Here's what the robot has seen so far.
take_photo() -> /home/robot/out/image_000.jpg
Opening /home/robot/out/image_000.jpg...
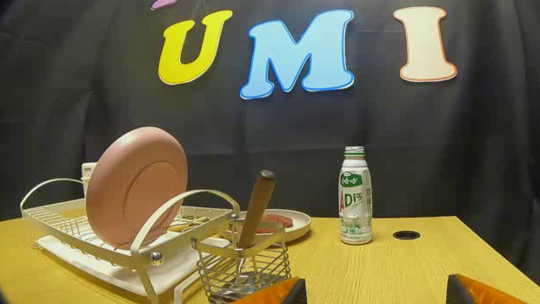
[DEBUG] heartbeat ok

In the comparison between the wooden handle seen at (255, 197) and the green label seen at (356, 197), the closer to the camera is the wooden handle.
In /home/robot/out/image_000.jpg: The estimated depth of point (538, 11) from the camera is 17.8in.
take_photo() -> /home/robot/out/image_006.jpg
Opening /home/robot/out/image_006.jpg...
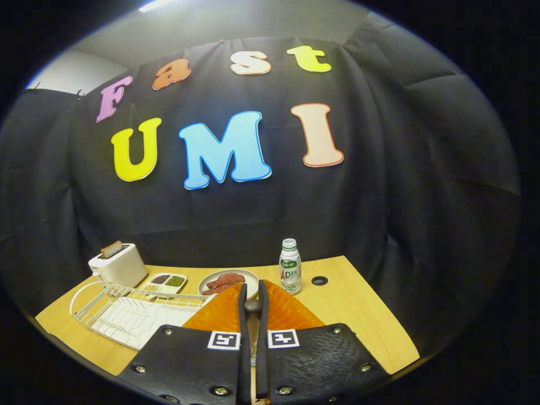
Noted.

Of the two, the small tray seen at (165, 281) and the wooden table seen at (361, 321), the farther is the small tray.
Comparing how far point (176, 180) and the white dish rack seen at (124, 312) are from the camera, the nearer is the white dish rack seen at (124, 312).
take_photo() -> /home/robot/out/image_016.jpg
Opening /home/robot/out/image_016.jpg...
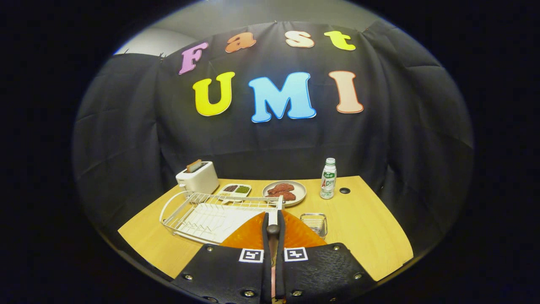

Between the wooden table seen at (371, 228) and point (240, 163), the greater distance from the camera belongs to point (240, 163).
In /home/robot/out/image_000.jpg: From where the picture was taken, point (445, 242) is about 16.0in away.
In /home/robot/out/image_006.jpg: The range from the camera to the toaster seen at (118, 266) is 17.4in.
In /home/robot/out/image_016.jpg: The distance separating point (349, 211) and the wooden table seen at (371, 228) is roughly 5.3in.
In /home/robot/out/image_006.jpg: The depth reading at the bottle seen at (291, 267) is 17.9in.
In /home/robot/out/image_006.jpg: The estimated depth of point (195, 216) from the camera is 27.2in.
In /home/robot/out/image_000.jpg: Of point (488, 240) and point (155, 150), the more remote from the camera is point (488, 240).
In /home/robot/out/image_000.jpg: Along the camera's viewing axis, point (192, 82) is 36.9in out.
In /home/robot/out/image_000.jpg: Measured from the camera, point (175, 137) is 37.0in away.
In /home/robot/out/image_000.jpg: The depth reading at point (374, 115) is 27.8in.
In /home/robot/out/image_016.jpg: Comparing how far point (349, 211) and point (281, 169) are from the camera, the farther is point (281, 169).
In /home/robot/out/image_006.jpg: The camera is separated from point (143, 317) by 12.8in.
